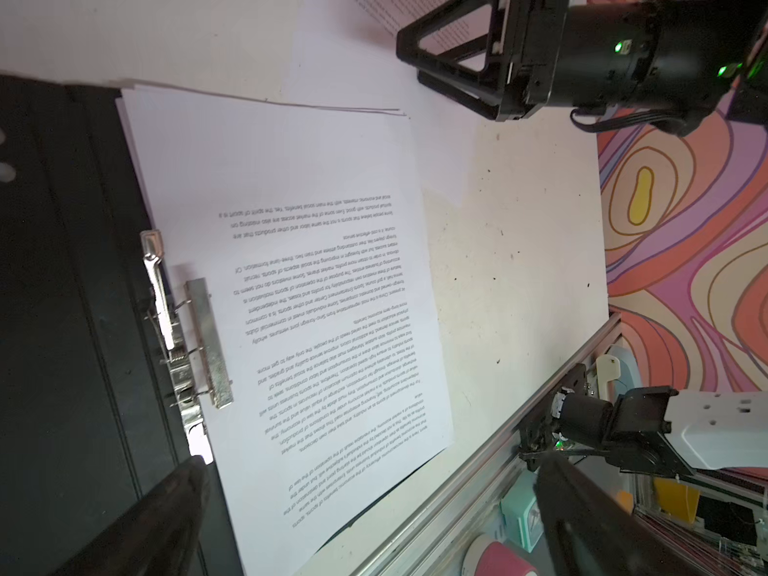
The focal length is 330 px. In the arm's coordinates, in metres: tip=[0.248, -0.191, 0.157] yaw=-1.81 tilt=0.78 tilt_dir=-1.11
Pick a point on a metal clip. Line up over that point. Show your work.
Metal clip: pixel (211, 343)
Where the gripper would land: (228, 375)
Error right in the picture ≈ -0.014 m
Error up in the picture ≈ 0.023 m
Picture right, in the arm's axes = (cos(yaw), sin(yaw)) = (cos(-1.81), sin(-1.81)) = (-0.237, -0.972)
Picture up, in the arm's axes = (-sin(yaw), cos(yaw)) = (0.972, -0.237)
Move = error right × picture right + error up × picture up = -0.014 × (-0.237, -0.972) + 0.023 × (0.972, -0.237) = (0.026, 0.008) m
Goal = tip + move = (0.248, -0.191) + (0.026, 0.008) = (0.274, -0.183) m
Length of the move = √(0.026² + 0.008²) = 0.027 m
Lined up before the move (within 0.02 m)? 0.027 ≥ 0.02, so no
